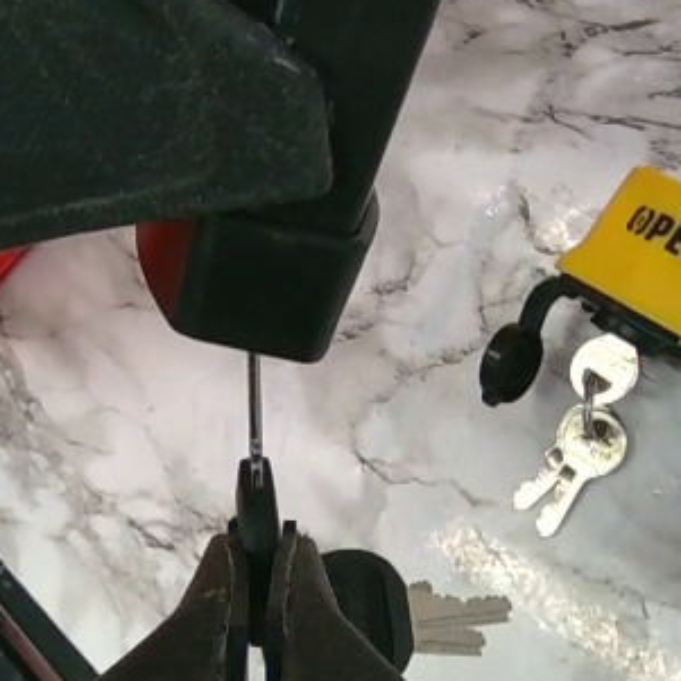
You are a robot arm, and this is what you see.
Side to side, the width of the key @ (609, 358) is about 1.9 cm.
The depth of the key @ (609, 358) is 23.5 cm.
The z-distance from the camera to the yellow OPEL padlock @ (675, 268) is 21.6 cm.
